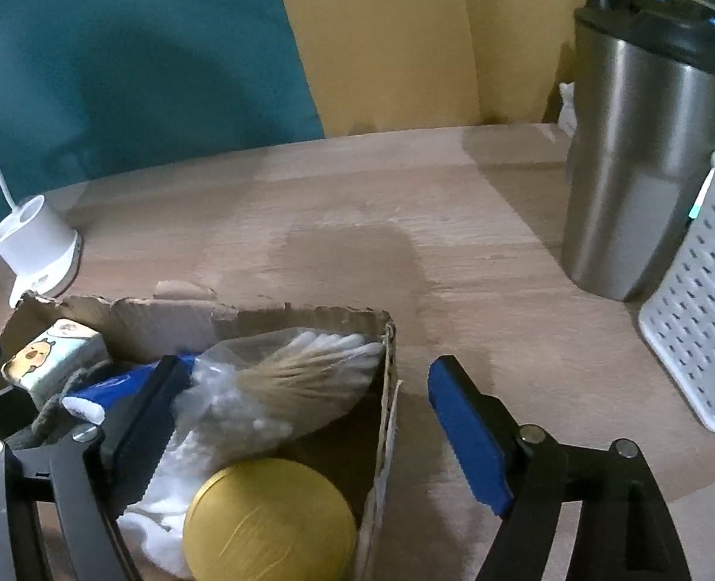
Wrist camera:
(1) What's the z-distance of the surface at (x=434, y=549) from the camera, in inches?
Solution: The surface at (x=434, y=549) sits about 5.1 inches away.
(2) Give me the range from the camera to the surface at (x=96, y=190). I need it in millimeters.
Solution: 396 millimeters or so.
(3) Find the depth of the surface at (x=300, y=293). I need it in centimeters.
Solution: Close to 23.6 centimeters.
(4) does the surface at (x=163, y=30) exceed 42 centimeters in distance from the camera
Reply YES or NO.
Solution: NO
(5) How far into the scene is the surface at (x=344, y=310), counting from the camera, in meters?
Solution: I'd estimate 0.134 meters.
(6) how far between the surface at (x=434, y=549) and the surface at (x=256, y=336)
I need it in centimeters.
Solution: About 12.7 centimeters apart.
